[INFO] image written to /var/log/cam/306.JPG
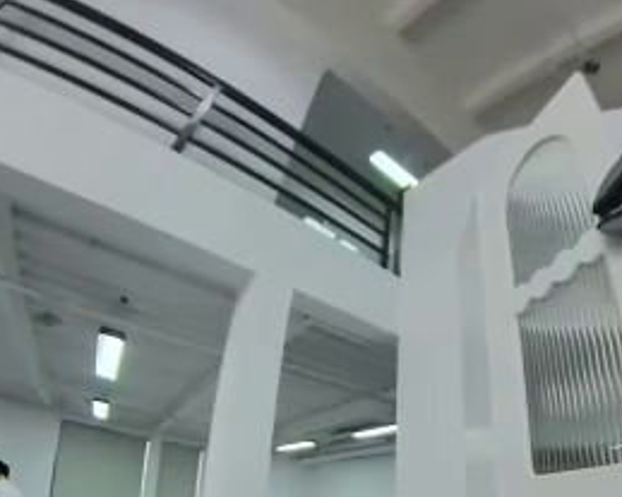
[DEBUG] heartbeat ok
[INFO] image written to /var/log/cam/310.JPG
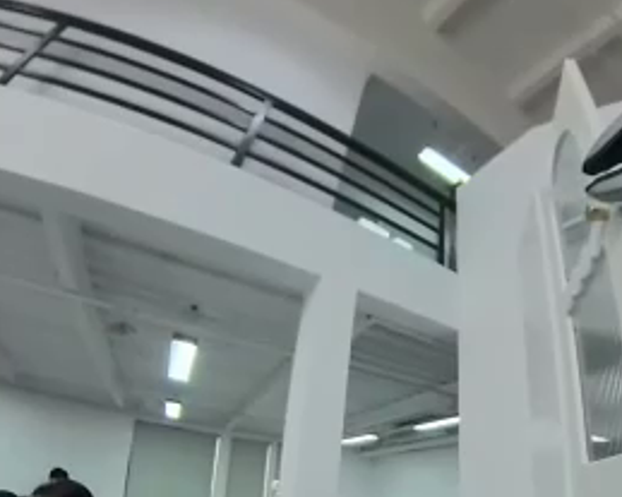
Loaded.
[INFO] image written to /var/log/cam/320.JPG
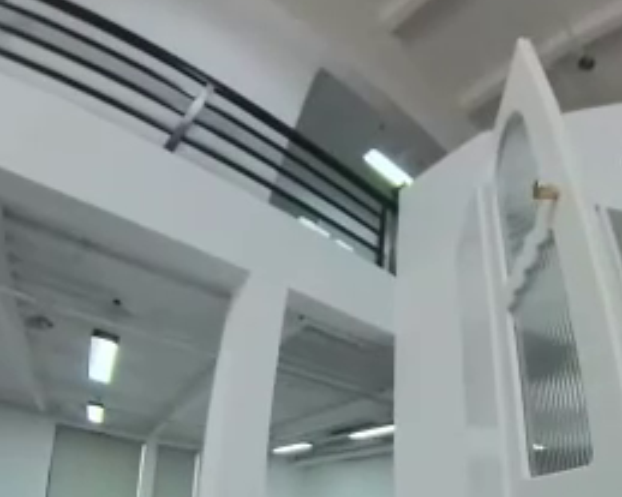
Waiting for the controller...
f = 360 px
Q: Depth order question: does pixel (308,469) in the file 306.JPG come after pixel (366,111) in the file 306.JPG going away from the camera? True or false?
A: true
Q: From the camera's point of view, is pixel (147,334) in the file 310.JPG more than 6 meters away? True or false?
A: false
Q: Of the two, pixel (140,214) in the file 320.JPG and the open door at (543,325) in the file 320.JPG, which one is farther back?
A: Pixel (140,214) in the file 320.JPG sits farther back.
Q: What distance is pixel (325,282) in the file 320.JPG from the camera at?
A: Somewhere near 2.2 meters.
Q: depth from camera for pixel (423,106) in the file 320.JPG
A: Close to 4.3 meters.
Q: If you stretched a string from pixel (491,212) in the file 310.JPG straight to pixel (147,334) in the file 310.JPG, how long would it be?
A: My estimate is 3.1 meters.
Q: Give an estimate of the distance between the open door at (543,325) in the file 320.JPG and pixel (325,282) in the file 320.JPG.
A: That's roughly 1.8 meters.
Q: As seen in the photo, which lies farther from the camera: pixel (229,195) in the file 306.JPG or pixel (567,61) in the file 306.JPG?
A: Pixel (567,61) in the file 306.JPG is further.
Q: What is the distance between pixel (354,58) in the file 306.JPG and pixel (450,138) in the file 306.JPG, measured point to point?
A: Somewhere around 1.5 meters.
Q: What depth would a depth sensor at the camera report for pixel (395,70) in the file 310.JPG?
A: It's about 3.8 meters away.
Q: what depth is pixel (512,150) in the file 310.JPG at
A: Looks like 2.5 meters.
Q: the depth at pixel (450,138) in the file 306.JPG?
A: Depth: 4.3 meters.
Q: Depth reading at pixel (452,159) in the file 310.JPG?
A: The depth is 4.6 meters.
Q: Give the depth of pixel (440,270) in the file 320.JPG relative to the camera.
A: Estimated at 2.2 meters.
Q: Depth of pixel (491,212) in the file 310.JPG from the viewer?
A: Roughly 2.4 meters from the viewpoint.
